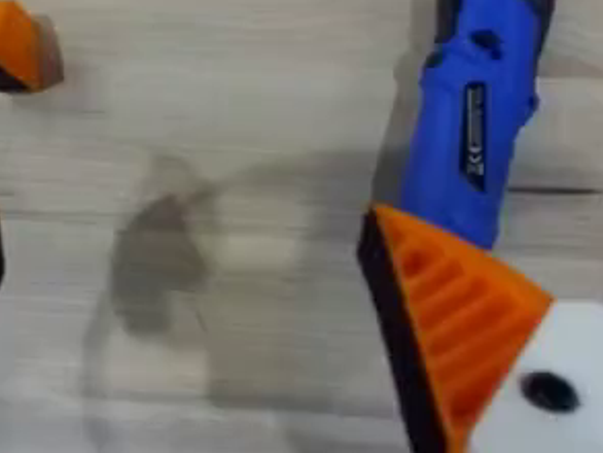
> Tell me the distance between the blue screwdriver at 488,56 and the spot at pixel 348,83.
Around 2.8 inches.
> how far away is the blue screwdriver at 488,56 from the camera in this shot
Around 14.4 inches.
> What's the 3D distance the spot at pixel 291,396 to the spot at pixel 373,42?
Around 7.4 inches.
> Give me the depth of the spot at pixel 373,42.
Around 15.8 inches.
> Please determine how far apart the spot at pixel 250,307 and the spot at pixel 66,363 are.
Around 4.0 inches.
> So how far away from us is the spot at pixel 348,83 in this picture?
Around 15.7 inches.
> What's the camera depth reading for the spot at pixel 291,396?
Around 15.7 inches.
